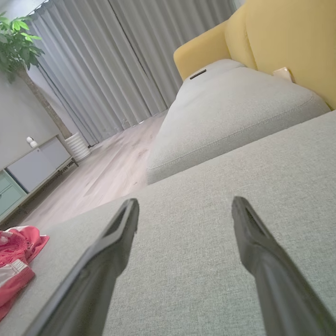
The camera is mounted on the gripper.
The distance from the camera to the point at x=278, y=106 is 24.2 in.
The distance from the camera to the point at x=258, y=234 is 3.2 in.
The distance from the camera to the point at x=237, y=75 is 46.4 in.
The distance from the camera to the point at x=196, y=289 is 8.0 in.
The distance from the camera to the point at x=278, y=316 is 2.3 in.
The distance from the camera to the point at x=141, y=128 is 135.7 in.
